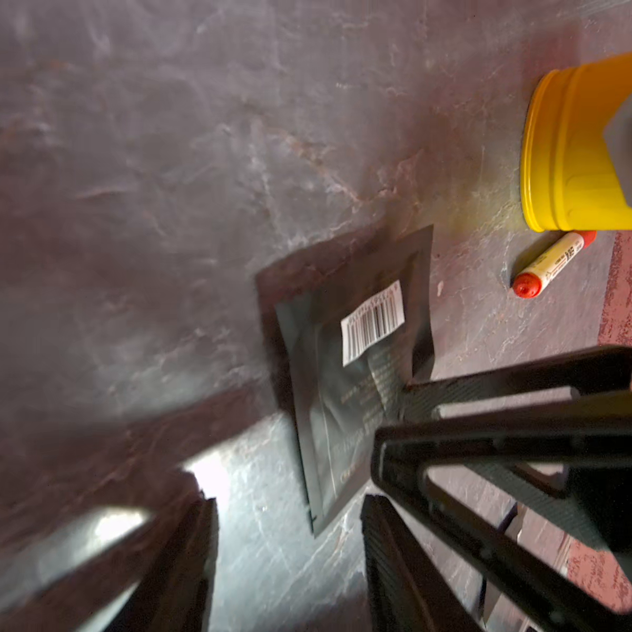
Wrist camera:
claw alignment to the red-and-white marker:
Right by 16.2 cm, then up by 0.9 cm.
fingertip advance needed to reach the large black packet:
4.8 cm.
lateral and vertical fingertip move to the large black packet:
Right by 2.3 cm, then up by 2.7 cm.
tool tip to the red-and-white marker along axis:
15.2 cm.
